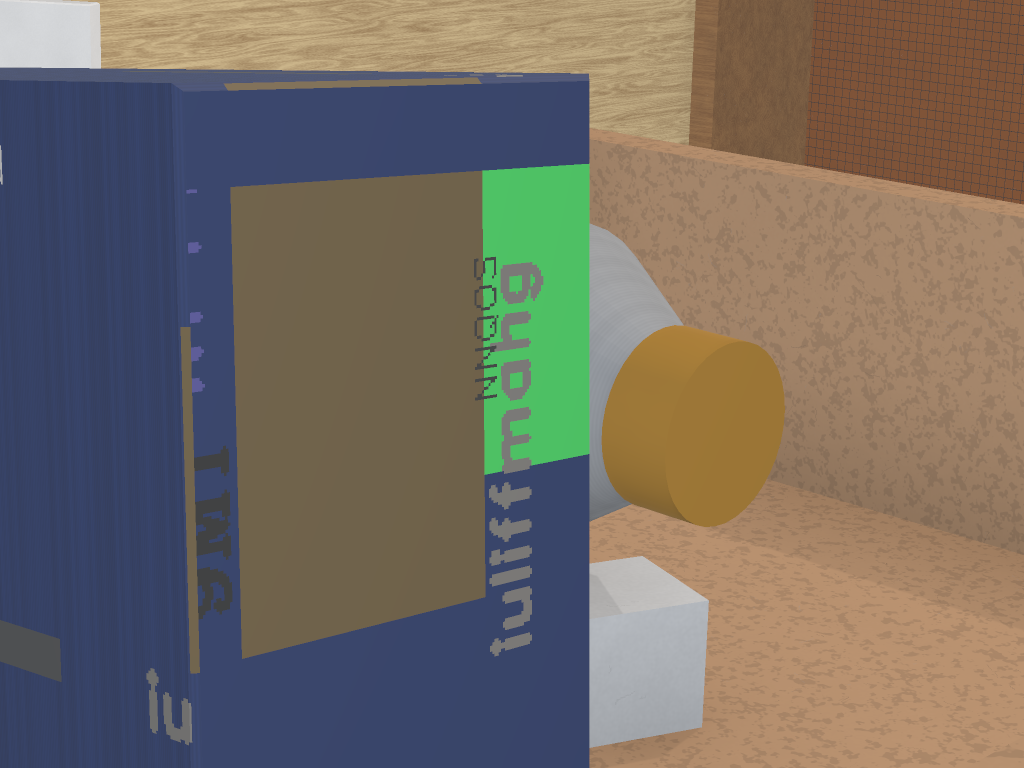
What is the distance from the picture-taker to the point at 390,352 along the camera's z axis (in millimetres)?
231

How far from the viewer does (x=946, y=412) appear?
48.5 cm

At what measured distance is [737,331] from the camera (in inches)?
20.55

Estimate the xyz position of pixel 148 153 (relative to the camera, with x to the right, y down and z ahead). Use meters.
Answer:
(-0.034, -0.022, 0.212)

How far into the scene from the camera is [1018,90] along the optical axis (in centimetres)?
379.9

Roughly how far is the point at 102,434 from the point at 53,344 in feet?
0.038

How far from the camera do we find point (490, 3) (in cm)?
379.6

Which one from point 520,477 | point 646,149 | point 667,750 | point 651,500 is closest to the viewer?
point 520,477

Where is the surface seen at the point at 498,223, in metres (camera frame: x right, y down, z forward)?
(-0.001, -0.017, 0.240)

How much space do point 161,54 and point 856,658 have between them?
2.982m

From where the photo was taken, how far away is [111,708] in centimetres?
22.7

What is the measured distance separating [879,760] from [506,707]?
0.146 m

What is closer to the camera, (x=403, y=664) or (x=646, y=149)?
(x=403, y=664)

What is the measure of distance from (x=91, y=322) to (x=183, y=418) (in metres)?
0.016

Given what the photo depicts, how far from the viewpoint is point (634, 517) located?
19.48 inches

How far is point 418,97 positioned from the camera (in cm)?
23.0
